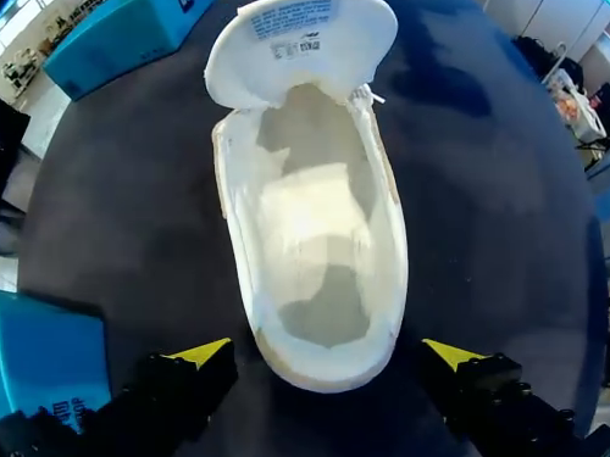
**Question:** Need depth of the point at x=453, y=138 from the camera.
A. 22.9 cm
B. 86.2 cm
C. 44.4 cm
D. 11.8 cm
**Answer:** A. 22.9 cm

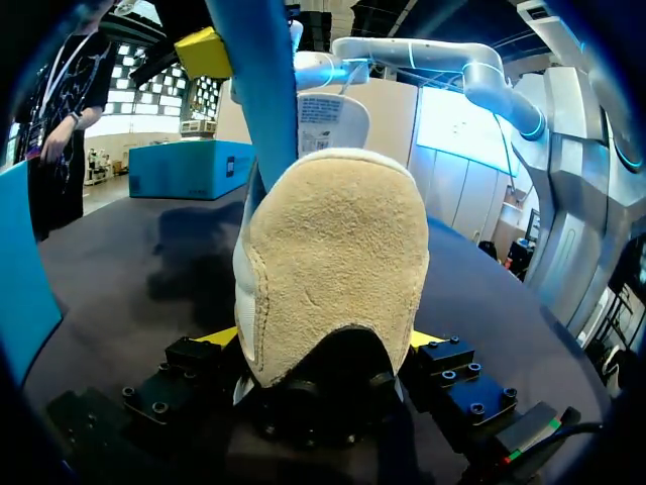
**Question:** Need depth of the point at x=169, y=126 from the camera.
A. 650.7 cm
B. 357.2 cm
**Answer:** B. 357.2 cm

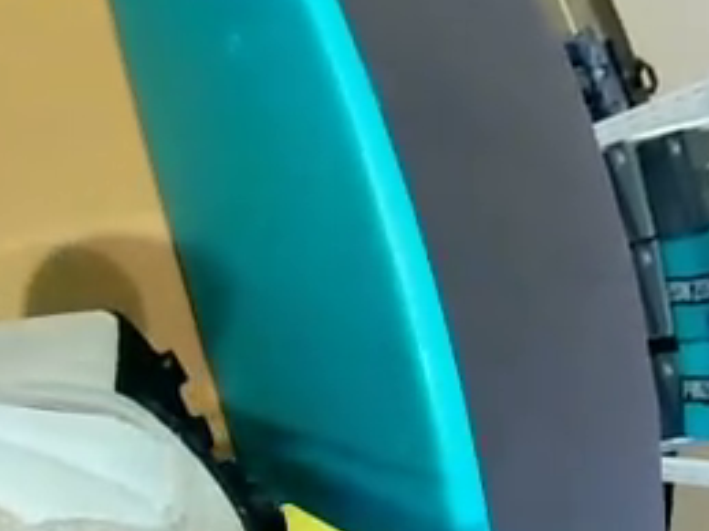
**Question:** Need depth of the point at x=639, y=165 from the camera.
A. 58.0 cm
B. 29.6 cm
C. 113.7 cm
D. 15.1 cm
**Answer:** C. 113.7 cm

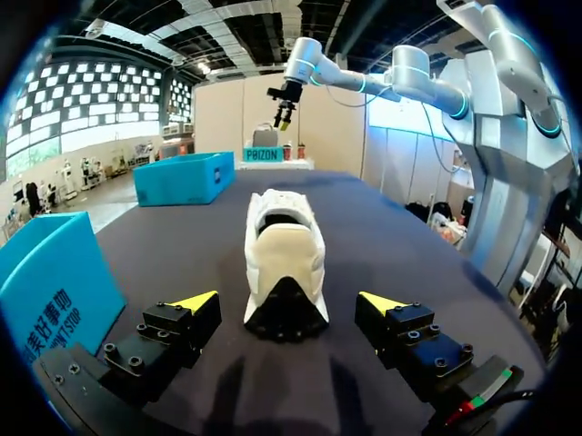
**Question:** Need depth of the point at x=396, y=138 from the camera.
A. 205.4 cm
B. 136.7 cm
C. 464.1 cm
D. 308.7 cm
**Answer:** A. 205.4 cm

